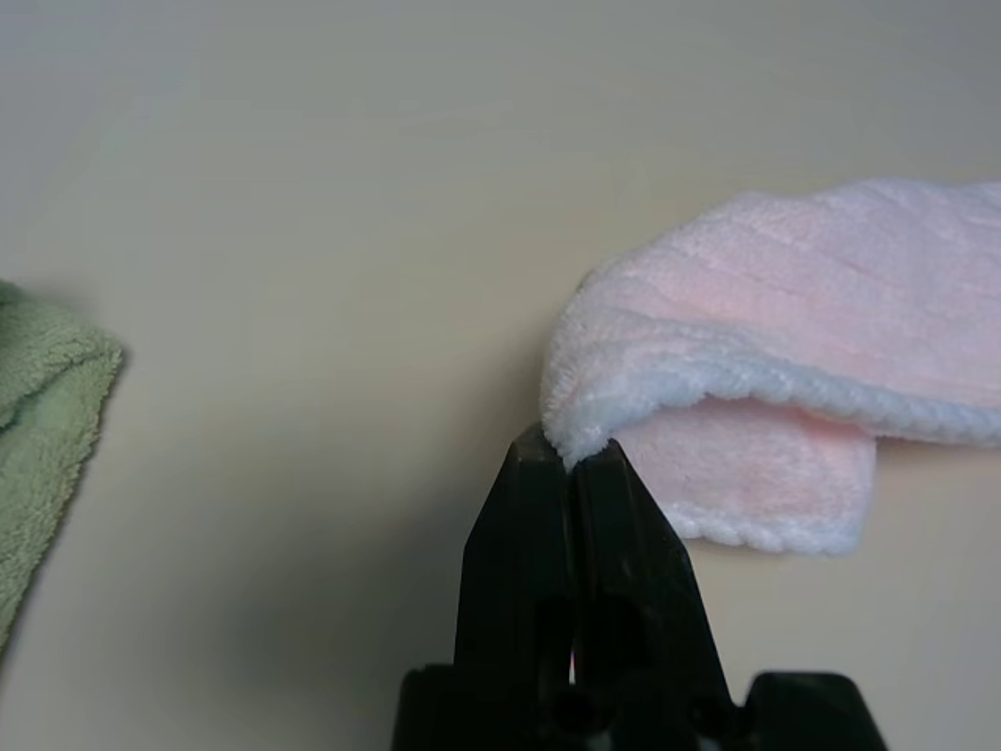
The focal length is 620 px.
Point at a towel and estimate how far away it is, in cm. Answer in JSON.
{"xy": [790, 329], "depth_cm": 13.5}
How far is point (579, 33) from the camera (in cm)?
30.0
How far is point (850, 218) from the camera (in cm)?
14.6
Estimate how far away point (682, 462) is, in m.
0.128
